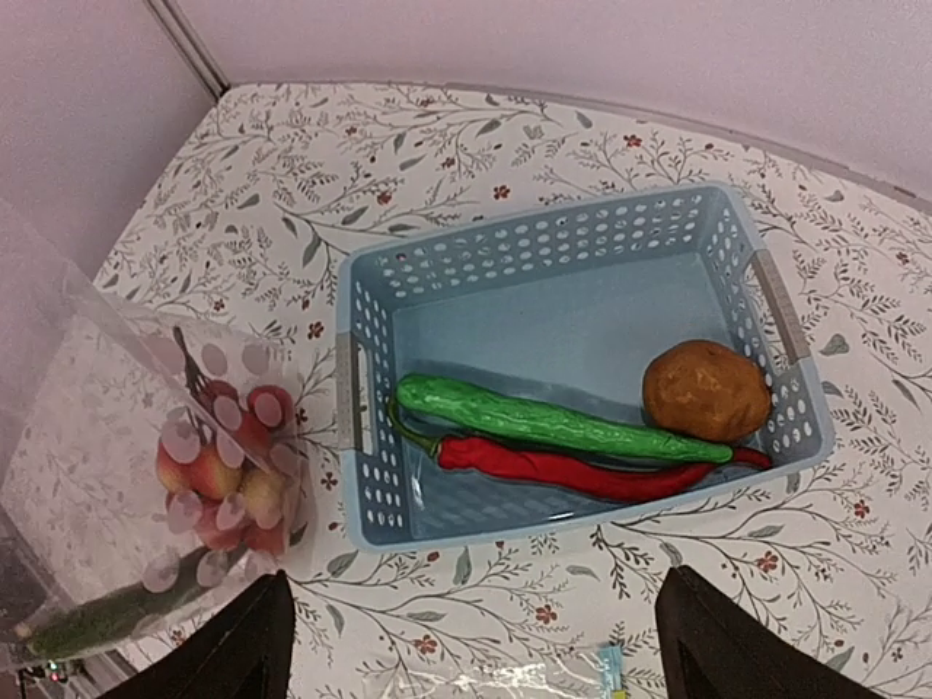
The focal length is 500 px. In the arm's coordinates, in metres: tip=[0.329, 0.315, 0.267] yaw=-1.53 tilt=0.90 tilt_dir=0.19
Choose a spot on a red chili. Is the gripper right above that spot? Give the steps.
Red chili: at (583, 474)
Going straight down, the gripper lands at: (544, 574)
Offset right in the image ≈ 0.031 m
Offset up in the image ≈ 0.066 m
Image right, in the arm's axes = (cos(yaw), sin(yaw)) = (cos(-1.53), sin(-1.53)) = (0.041, -0.999)
Image up, in the arm's axes = (-sin(yaw), cos(yaw)) = (0.999, 0.041)
Move = offset right · image right + offset up · image up = 0.031 · (0.041, -0.999) + 0.066 · (0.999, 0.041) = (0.067, -0.028) m
Goal = tip + move = (0.329, 0.315) + (0.067, -0.028) = (0.396, 0.287) m
Distance to move = √(0.067² + (-0.028)²) = 0.073 m
Lined up (within 0.02 m)? 0.073 ≥ 0.02, so no
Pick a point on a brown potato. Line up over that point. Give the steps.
Brown potato: at (707, 392)
Going straight down, the gripper lands at: (544, 574)
Offset right in the image ≈ 0.115 m
Offset up in the image ≈ 0.102 m
Image right, in the arm's axes = (cos(yaw), sin(yaw)) = (cos(-1.53), sin(-1.53)) = (0.041, -0.999)
Image up, in the arm's axes = (-sin(yaw), cos(yaw)) = (0.999, 0.041)
Move = offset right · image right + offset up · image up = 0.115 · (0.041, -0.999) + 0.102 · (0.999, 0.041) = (0.107, -0.111) m
Goal = tip + move = (0.329, 0.315) + (0.107, -0.111) = (0.436, 0.204) m
Distance to move = √(0.107² + (-0.111)²) = 0.154 m
Lined up before the move (within 0.02 m)? 0.154 ≥ 0.02, so no
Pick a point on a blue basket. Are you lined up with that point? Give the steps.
Blue basket: at (554, 241)
Going straight down, the gripper lands at: (544, 574)
Offset right in the image ≈ 0.028 m
Offset up in the image ≈ 0.231 m
Image right, in the arm's axes = (cos(yaw), sin(yaw)) = (cos(-1.53), sin(-1.53)) = (0.041, -0.999)
Image up, in the arm's axes = (-sin(yaw), cos(yaw)) = (0.999, 0.041)
Move = offset right · image right + offset up · image up = 0.028 · (0.041, -0.999) + 0.231 · (0.999, 0.041) = (0.232, -0.019) m
Goal = tip + move = (0.329, 0.315) + (0.232, -0.019) = (0.561, 0.296) m
Distance to move = √(0.232² + (-0.019)²) = 0.233 m
Lined up (within 0.02 m)? 0.233 ≥ 0.02, so no
